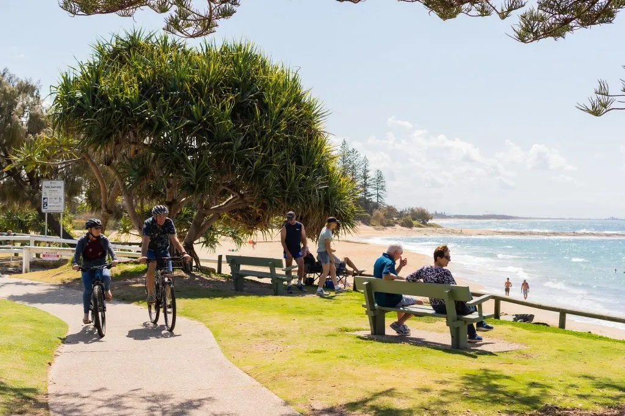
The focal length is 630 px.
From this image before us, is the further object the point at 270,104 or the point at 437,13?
the point at 270,104

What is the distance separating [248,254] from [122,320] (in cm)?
3654

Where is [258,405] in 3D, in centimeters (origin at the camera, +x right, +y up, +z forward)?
(-45, -166, 526)

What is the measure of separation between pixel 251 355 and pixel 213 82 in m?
9.84

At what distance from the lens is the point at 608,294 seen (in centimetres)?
3844

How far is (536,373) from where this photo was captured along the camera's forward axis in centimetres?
651

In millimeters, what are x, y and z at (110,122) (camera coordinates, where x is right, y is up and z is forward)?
(-4809, 2044, 14914)

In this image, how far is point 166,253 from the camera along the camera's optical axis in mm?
9031

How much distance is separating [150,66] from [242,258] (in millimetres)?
5512

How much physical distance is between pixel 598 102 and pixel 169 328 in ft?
20.1

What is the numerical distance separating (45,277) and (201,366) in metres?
12.6

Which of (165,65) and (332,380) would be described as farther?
(165,65)

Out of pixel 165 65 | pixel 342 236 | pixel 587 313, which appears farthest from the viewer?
pixel 342 236

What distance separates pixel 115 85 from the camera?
1495 cm

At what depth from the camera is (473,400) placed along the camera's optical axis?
5387mm

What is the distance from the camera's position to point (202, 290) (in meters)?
14.4

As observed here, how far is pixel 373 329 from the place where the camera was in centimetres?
860

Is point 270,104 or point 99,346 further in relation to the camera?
point 270,104

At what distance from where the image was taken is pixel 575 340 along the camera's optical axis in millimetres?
8992

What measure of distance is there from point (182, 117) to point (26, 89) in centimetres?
1676

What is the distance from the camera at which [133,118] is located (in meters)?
14.9

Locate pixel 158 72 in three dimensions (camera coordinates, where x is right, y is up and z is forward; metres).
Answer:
(-3.82, 3.36, 15.55)

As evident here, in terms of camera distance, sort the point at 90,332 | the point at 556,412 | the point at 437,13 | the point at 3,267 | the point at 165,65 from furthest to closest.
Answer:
the point at 3,267 > the point at 165,65 > the point at 90,332 > the point at 437,13 > the point at 556,412
